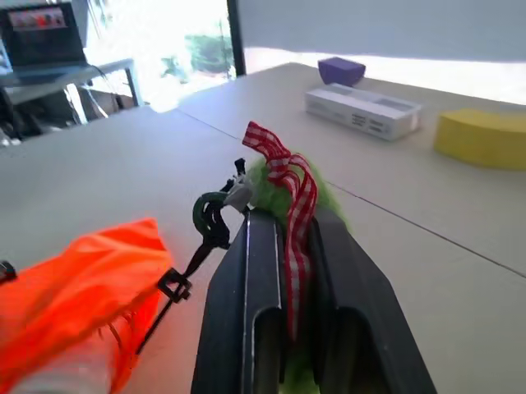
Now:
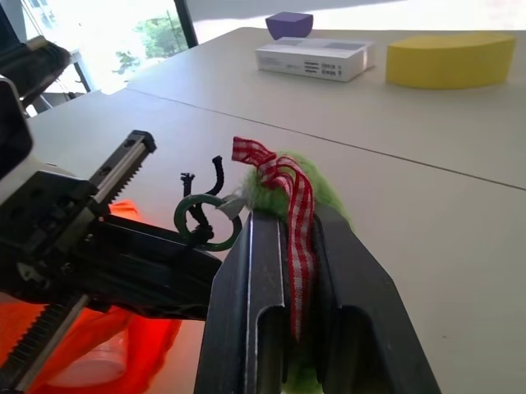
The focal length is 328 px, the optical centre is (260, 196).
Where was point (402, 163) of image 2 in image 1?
[442, 244]
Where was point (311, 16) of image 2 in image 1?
[363, 67]
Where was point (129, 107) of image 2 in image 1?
[175, 128]
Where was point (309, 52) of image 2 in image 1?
[358, 105]
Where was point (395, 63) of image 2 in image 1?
[445, 133]
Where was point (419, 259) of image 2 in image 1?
[452, 359]
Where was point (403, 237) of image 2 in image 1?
[436, 329]
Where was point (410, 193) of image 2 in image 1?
[448, 280]
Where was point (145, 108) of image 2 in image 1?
[189, 133]
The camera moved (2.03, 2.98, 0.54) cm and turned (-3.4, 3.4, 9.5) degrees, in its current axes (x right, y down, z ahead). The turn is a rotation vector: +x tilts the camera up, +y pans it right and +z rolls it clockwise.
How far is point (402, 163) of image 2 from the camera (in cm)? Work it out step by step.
In image 1: (442, 244)
Lens distortion: small
With the camera's turn undone = (442, 244) rotated by (3.4, -3.4, -9.5) degrees = (420, 195)
Shift in y = 195 - 163 = 32 px
Pixels from centre = 195 - 196 = -1 px
Depth = (focal length × move down - pixels from centre × move ahead) / shift = (328 × 2.98 - (-1) × 0.54) / 32 = (977.44 - (-0.54)) / 32 = 977.98 / 32 = 30.6 cm
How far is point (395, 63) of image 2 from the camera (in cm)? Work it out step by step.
In image 1: (445, 133)
Lens distortion: small
With the camera's turn undone = (445, 133) rotated by (3.4, -3.4, -9.5) degrees = (409, 87)
Shift in y = 87 - 63 = 24 px
Pixels from centre = 87 - 196 = -109 px
Depth = (focal length × move down - pixels from centre × move ahead) / shift = (328 × 2.98 - (-109) × 0.54) / 24 = (977.44 - (-58.86)) / 24 = 1036.3 / 24 = 43.2 cm
